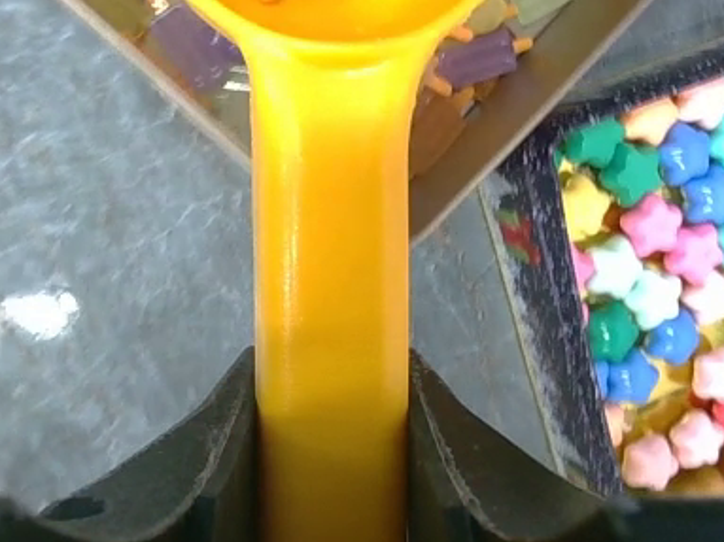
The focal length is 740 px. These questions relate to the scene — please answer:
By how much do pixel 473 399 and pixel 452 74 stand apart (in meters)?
0.13

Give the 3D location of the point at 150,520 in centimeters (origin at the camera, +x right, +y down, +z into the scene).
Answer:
(-2.1, 2.4, 7.1)

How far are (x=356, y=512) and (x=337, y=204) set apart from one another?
1.72 inches

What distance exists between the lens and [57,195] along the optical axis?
0.791 ft

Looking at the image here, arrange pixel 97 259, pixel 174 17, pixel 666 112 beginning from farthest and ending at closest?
pixel 666 112, pixel 97 259, pixel 174 17

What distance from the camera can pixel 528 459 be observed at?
94 mm

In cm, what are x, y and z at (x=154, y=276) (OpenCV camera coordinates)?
(-7.2, 0.2, 25.5)

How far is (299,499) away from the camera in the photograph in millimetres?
104

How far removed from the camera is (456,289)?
0.939 feet

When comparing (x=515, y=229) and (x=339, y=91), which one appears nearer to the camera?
(x=339, y=91)

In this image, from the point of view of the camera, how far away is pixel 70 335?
25.2 centimetres

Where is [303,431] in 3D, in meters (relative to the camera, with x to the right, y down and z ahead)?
(-0.008, 0.022, 0.104)

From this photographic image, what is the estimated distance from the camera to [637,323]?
0.29m

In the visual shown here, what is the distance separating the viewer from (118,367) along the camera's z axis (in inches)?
10.18

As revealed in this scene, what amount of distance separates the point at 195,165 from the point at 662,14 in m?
0.19

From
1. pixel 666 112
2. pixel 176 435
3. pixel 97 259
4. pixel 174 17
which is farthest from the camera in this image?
pixel 666 112

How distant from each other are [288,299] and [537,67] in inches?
6.73

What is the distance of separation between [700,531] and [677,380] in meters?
0.30

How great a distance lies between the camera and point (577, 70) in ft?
0.71

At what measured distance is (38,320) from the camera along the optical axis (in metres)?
0.25

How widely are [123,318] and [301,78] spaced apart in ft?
0.58

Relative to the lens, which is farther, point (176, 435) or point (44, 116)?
point (44, 116)

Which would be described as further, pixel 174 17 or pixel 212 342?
pixel 212 342
